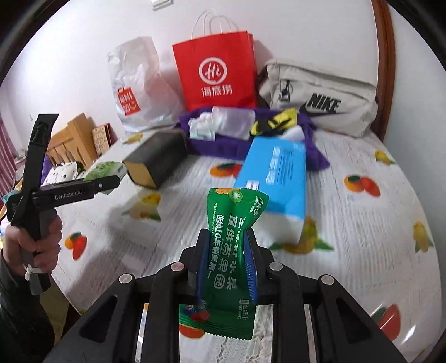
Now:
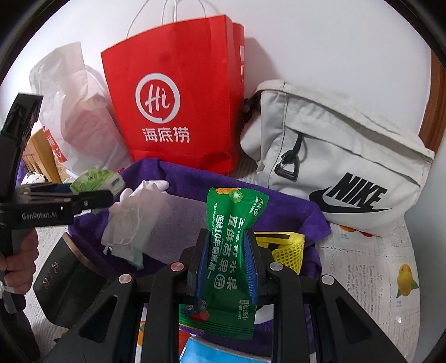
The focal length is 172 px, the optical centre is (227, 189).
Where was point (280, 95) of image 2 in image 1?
[275, 65]
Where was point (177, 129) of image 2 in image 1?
[225, 86]
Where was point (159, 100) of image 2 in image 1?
[214, 71]
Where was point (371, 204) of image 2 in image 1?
[334, 109]
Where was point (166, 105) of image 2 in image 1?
[218, 74]
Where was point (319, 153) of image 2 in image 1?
[298, 87]
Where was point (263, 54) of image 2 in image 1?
[265, 48]
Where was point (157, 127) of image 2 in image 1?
[212, 86]
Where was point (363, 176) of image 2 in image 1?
[323, 94]
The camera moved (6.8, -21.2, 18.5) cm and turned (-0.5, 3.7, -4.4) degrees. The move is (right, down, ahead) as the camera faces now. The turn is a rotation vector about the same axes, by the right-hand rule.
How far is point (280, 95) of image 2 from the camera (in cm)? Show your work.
In image 1: (275, 65)
Lens distortion: too large to triangulate
Depth by eye ≈ 18.2 cm
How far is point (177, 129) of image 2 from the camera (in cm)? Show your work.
In image 1: (225, 86)
Lens distortion: too large to triangulate
Depth by eye ≈ 25.4 cm
